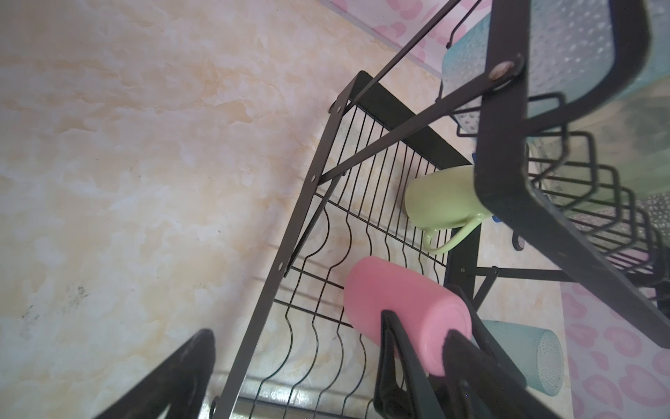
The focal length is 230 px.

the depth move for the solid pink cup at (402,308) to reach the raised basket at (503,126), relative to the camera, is closer
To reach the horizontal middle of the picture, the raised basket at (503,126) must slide left.
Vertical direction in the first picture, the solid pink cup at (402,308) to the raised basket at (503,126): up.
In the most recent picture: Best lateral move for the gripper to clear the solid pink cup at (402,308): left.
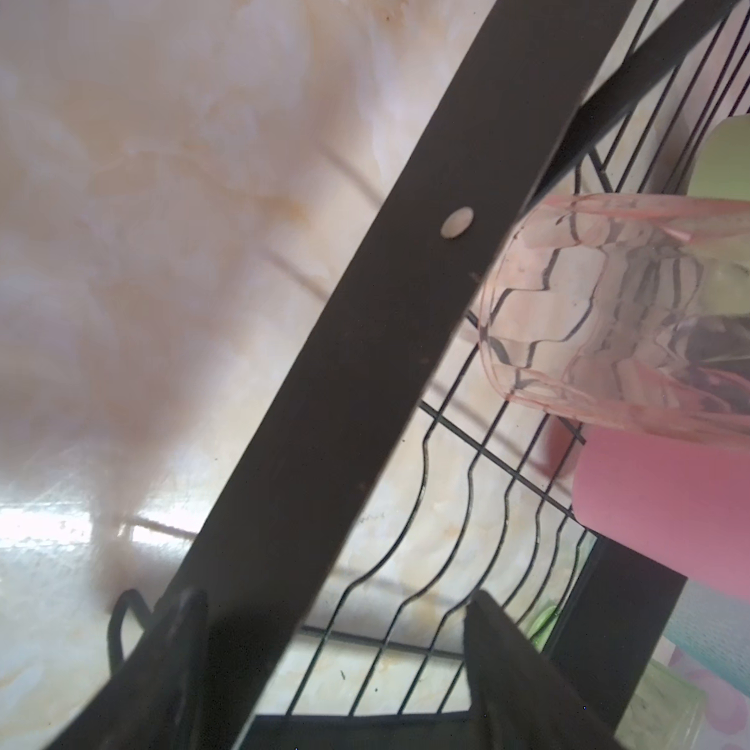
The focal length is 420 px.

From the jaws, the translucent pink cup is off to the right as seen in the photo.
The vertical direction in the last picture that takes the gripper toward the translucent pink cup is up.
